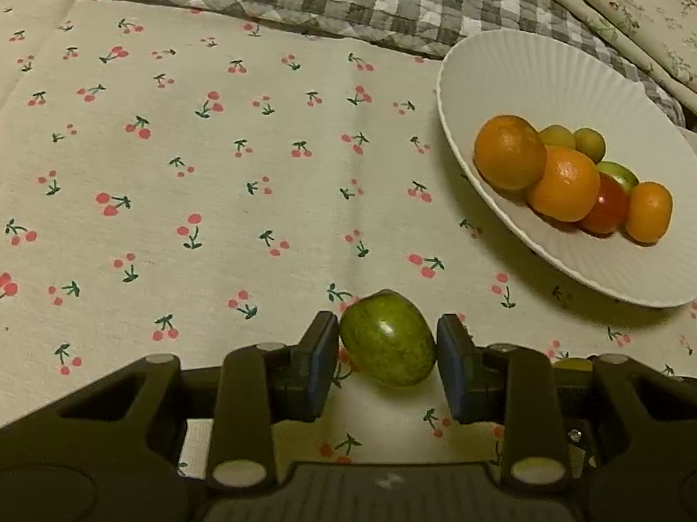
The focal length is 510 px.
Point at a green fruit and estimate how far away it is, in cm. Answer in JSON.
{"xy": [385, 332], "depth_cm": 14.9}
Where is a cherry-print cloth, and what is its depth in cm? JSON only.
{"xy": [82, 185], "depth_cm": 20.8}
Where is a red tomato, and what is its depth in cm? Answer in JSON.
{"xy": [608, 213], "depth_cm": 27.1}
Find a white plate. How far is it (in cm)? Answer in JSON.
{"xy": [536, 78], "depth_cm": 33.9}
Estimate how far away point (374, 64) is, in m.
0.315
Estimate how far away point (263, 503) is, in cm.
5.4
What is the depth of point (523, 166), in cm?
23.4
